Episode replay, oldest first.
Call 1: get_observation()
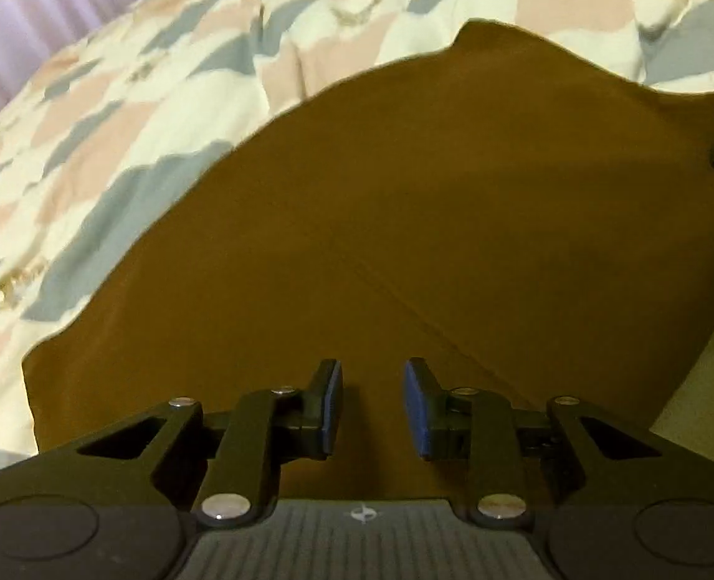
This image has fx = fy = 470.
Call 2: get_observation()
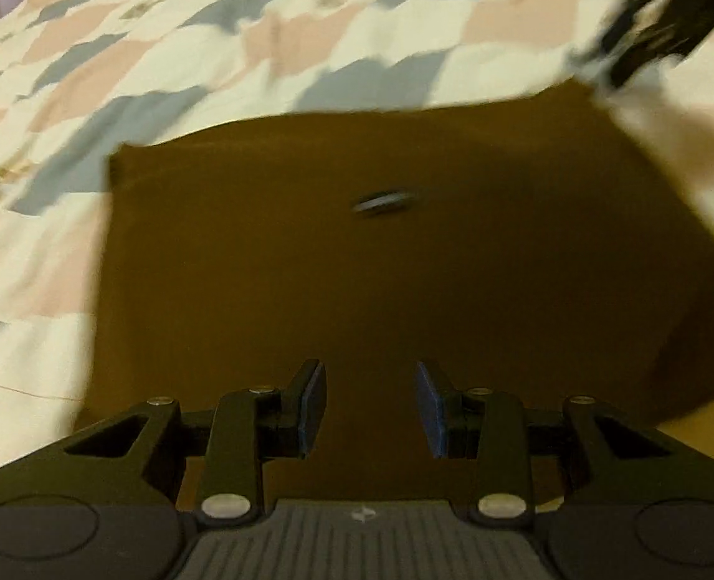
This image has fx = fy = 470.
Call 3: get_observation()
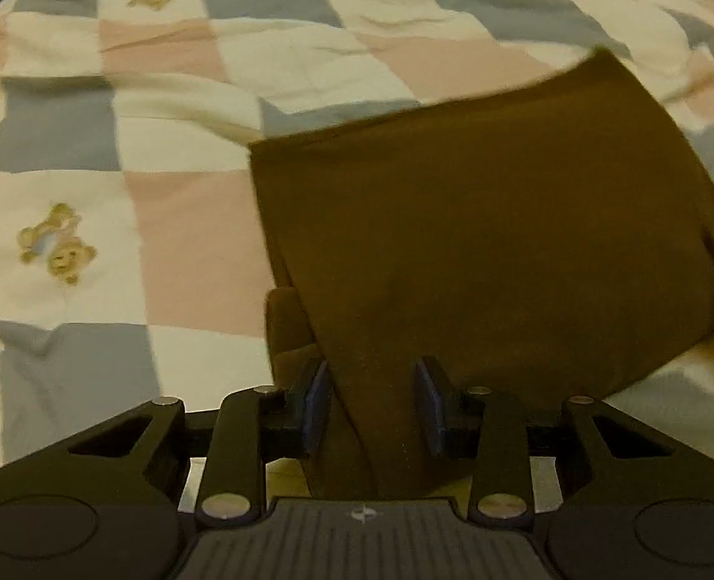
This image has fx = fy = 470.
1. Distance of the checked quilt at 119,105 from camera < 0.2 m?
nope
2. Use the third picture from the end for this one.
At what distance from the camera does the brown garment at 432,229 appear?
0.217 m
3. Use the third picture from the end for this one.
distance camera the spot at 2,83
1.093 m
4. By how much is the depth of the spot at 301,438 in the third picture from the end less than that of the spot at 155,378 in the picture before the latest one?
0.142 m
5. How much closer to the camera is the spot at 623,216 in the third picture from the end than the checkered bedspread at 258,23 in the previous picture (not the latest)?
0.264 m
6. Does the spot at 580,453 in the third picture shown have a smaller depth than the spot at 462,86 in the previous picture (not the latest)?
yep
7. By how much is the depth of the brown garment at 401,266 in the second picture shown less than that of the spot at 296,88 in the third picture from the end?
0.108 m
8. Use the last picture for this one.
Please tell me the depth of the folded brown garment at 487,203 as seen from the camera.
0.224 m
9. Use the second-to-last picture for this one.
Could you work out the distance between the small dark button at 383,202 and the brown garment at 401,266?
0.047 m
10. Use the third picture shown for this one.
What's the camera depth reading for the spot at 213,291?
0.234 m
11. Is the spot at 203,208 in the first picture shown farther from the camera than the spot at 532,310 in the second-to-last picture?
yep
